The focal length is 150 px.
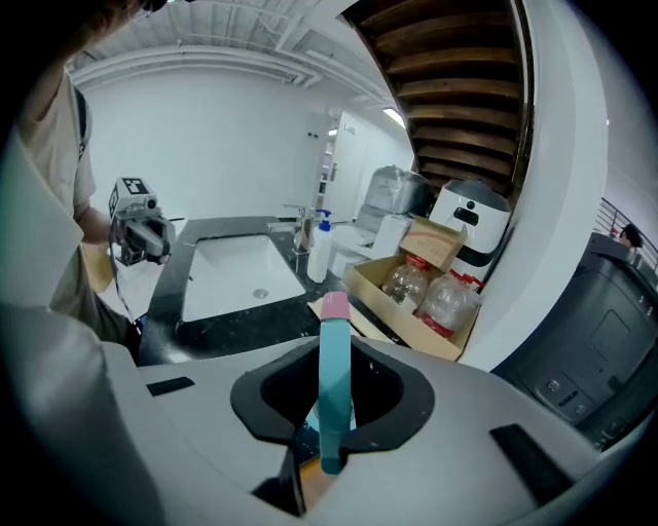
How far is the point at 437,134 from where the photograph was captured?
1235mm

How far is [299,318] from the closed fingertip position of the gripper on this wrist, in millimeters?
226

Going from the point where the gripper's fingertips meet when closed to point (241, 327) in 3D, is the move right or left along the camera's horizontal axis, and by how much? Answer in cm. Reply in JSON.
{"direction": "left", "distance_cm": 17.2}

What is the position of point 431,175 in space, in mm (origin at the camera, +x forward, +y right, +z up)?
(1833, 1365, 1243)

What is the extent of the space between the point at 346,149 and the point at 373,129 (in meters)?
0.82

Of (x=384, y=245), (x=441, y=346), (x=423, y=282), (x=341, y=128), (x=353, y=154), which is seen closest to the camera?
(x=441, y=346)

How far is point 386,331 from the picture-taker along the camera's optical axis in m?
0.32

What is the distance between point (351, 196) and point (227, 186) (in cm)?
219.5

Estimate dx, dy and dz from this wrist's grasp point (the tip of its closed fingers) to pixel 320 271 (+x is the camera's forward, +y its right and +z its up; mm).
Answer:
(310, -32, 29)

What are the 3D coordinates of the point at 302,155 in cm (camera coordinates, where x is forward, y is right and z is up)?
(213.2, -50.1, 167.6)

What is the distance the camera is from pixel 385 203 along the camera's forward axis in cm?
135.0

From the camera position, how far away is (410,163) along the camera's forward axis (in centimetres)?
357.5

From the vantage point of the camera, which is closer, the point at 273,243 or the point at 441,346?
the point at 441,346

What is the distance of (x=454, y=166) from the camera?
1472 millimetres

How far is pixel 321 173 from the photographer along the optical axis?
2.45m

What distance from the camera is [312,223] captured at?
1.699 feet

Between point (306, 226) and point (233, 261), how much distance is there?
34.0 centimetres

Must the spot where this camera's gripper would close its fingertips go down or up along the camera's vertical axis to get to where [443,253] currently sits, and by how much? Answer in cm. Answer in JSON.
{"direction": "up", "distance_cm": 10.4}

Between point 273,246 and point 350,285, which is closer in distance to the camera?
point 273,246

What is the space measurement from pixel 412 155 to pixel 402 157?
1.711ft

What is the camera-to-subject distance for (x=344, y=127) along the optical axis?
6.787 ft

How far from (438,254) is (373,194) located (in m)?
0.91

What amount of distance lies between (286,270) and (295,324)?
9.45 inches

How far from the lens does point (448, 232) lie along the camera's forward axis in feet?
2.42

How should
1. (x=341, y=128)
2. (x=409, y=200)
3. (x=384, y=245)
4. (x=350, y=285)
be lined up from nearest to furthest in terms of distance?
(x=350, y=285)
(x=384, y=245)
(x=409, y=200)
(x=341, y=128)

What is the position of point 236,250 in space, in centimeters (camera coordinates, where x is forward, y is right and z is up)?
(58.8, -40.9, 5.2)

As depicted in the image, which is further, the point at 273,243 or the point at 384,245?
the point at 384,245
